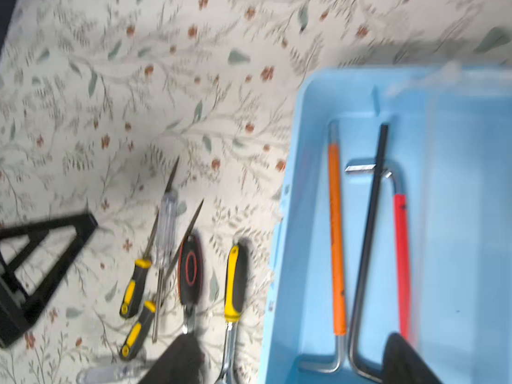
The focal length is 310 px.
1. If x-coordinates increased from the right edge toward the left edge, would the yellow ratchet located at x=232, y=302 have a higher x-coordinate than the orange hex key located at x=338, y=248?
Yes.
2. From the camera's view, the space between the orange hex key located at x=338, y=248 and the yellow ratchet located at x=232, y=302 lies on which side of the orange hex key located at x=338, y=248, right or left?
Left.
